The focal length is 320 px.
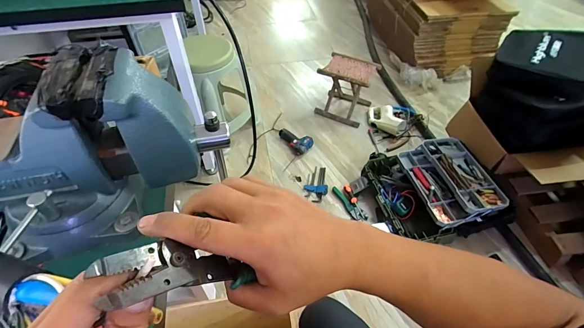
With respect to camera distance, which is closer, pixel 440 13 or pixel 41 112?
pixel 41 112

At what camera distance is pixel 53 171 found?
14.28 inches

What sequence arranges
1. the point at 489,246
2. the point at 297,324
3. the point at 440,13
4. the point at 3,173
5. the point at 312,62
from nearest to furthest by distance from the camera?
the point at 3,173
the point at 297,324
the point at 489,246
the point at 440,13
the point at 312,62

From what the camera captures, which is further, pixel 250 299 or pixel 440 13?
pixel 440 13

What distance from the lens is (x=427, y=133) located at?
185.1 centimetres

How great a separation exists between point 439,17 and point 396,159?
1.077 m

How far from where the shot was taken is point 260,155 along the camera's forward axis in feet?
5.652

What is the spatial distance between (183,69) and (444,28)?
174.2cm

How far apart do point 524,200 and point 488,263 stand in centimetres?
138.1

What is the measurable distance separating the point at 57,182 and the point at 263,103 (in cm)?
168.0

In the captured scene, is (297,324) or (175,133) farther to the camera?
(297,324)

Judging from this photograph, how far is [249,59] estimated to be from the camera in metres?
2.454

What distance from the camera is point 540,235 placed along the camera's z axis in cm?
127.2

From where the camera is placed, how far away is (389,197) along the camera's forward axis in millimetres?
1464

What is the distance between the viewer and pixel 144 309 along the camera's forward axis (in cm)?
18.6

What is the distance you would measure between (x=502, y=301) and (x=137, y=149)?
1.246ft

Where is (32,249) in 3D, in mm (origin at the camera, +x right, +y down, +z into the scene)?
(-312, 103, 386)

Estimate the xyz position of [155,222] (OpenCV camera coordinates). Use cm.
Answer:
(-8.8, 3.8, 20.7)

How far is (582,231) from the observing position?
52.18 inches

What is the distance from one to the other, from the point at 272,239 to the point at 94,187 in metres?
0.284

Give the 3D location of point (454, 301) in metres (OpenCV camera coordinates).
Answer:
(0.126, 0.108, 0.250)

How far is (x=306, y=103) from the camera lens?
80.32 inches

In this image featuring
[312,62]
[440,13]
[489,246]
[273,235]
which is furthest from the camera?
[312,62]
